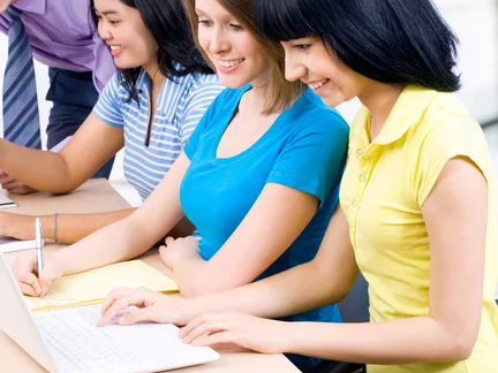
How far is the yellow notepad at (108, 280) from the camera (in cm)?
273.1
